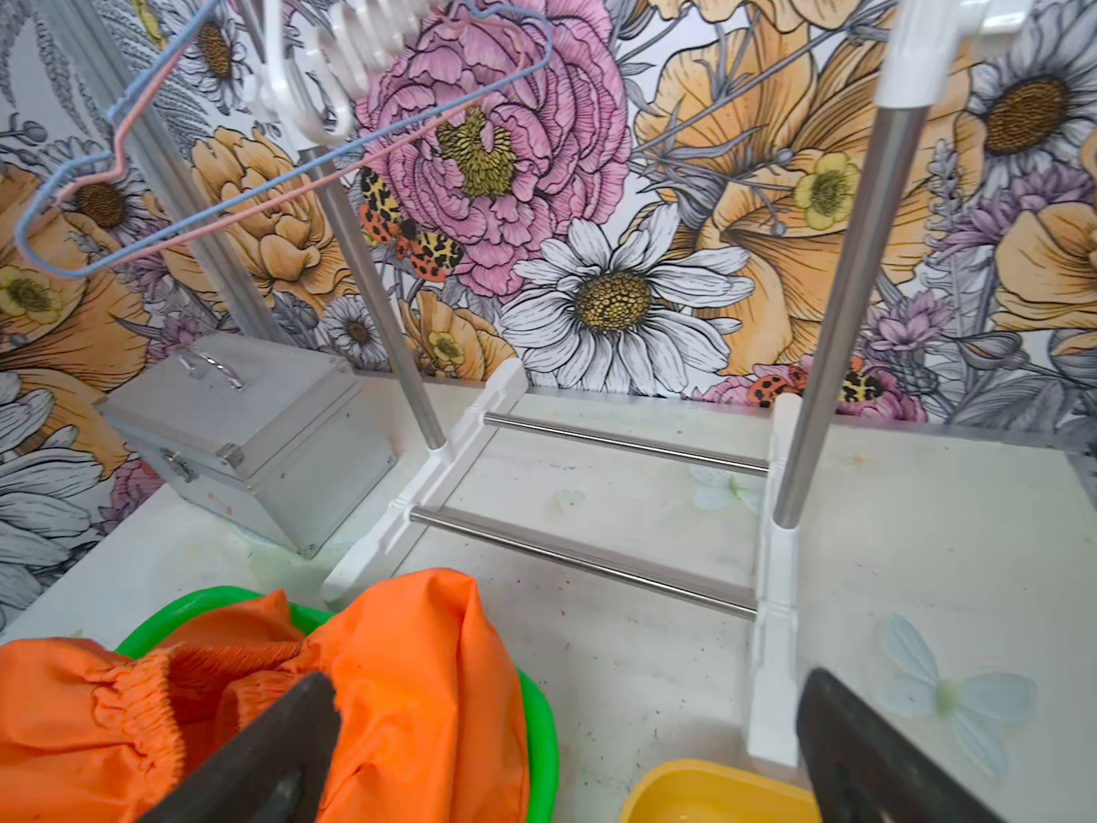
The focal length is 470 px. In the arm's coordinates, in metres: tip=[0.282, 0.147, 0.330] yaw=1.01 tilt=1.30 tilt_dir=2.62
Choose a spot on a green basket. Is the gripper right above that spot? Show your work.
Green basket: at (204, 601)
Going straight down, the gripper lands: below the picture
Error right in the picture ≈ -0.348 m
Error up in the picture ≈ 0.164 m
Picture right, in the arm's axes = (cos(yaw), sin(yaw)) = (cos(1.01), sin(1.01)) = (0.532, 0.847)
Picture up, in the arm's axes = (-sin(yaw), cos(yaw)) = (-0.847, 0.532)
Move = error right * picture right + error up * picture up = -0.348 * (0.532, 0.847) + 0.164 * (-0.847, 0.532) = (-0.324, -0.208) m
Goal = tip + move = (0.282, 0.147) + (-0.324, -0.208) = (-0.042, -0.061) m
Distance to move = sqrt((-0.324)^2 + (-0.208)^2) = 0.385 m
Lined up (within 0.02 m)? 0.385 >= 0.02, so no
